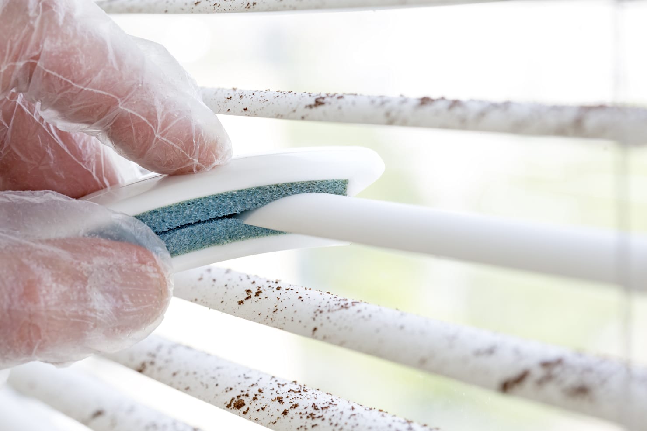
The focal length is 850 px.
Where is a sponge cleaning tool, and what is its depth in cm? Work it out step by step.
Position in the image: (237, 193)
Opposite edges: (85, 198), (382, 170)
Apparent size = sqrt((382 - 85)**2 + (198 - 170)**2) = 298 px
Actual size ~ 7.6 cm
Distance from the camera = focal length * actual size / apparent size = 850 * 7.6 / 298 = 21.7 cm
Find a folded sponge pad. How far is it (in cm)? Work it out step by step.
Position in the image: (220, 212)
Opposite edges: (154, 232), (347, 181)
Apparent size = sqrt((347 - 154)**2 + (232 - 181)**2) = 200 px
Actual size ~ 5.0 cm
Distance from the camera = focal length * actual size / apparent size = 850 * 5.0 / 200 = 21.2 cm
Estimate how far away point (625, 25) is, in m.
0.166
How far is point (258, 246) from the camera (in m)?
0.225
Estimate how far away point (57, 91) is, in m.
0.208
